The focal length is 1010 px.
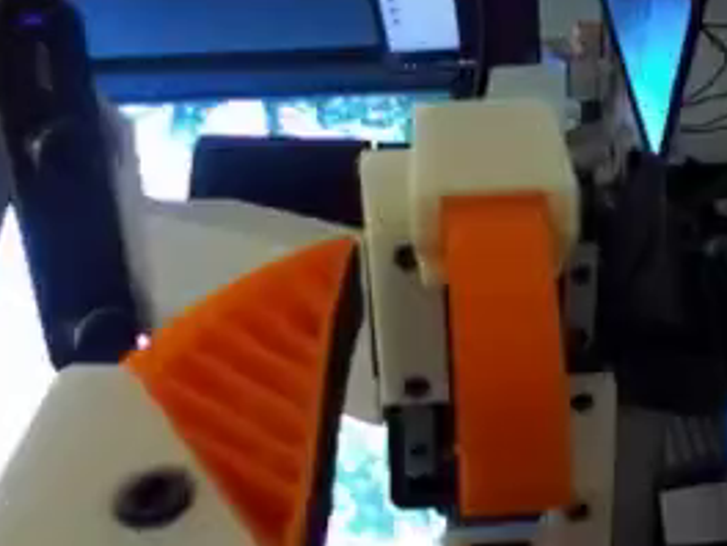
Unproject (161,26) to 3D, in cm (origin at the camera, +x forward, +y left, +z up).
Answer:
(358.1, 66.3, 83.6)

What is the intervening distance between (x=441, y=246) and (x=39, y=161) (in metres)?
0.165

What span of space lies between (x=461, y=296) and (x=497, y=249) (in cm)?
1.1

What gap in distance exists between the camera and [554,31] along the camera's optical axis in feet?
8.054

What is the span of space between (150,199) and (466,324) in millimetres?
183

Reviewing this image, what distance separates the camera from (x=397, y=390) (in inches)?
10.86

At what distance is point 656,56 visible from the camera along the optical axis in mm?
976

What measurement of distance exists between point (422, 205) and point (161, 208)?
15.9cm

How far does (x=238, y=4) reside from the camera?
358.7 cm

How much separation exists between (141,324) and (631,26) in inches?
33.80

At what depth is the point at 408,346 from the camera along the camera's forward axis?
26.7 centimetres

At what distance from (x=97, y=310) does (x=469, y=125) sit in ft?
0.542

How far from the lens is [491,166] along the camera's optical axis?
0.201 m

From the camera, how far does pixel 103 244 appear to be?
13.09 inches

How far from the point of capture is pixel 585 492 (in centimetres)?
29.1

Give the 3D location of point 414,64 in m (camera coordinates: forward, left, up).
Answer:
(2.352, -0.120, 0.484)

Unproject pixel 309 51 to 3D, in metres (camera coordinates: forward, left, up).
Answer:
(3.532, 0.174, 0.761)

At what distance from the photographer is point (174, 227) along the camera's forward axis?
333 mm
